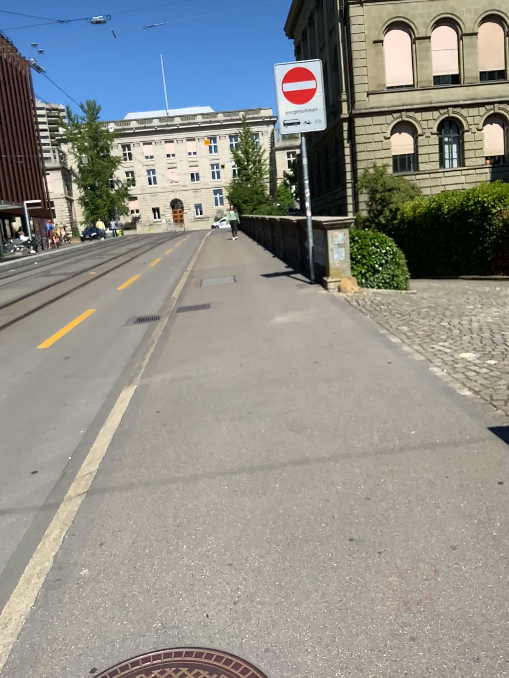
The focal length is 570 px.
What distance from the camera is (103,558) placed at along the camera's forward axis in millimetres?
2410

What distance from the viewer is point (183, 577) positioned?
2.22 metres

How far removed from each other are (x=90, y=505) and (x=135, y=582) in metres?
0.74

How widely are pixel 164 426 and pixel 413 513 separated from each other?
1.87m

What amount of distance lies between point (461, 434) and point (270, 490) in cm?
119

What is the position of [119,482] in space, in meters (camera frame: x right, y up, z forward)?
(-0.74, -0.79, 3.08)

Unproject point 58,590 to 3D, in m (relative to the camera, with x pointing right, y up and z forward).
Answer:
(-0.78, -1.01, 2.25)

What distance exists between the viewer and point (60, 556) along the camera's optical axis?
249cm

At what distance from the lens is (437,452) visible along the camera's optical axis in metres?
3.04

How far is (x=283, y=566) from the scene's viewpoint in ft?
7.25

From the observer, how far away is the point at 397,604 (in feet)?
6.35

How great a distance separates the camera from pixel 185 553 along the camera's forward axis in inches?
93.5

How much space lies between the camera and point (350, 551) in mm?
2256

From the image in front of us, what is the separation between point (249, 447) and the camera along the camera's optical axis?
3.33m

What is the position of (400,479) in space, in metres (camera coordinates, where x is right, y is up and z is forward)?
(0.71, -0.70, 2.77)

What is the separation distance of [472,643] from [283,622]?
597 millimetres
